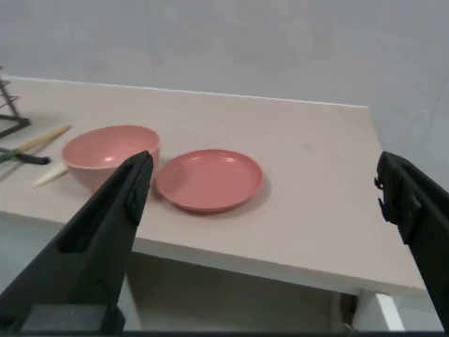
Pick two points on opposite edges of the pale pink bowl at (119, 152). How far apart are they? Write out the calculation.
Actual size: about 13.7 cm
Endpoints: (68, 169), (159, 139)
Size in the image = sqrt((159 - 68)^2 + (169 - 139)^2) = 96 px
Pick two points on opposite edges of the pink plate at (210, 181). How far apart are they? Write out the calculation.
Actual size: about 16.4 cm
Endpoints: (156, 181), (262, 181)
Size in the image = 262 - 156 = 106 px
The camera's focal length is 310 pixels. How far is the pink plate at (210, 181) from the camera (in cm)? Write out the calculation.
Depth = focal length * actual size / size in the image = 310 * 16.4 / 106 = 48.0 cm
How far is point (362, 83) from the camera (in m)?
0.79
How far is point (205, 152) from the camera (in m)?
0.55
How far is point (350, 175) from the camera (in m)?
0.51
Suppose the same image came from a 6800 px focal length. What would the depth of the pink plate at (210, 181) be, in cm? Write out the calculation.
Depth = focal length * actual size / size in the image = 6800 * 16.4 / 106 = 1052.1 cm
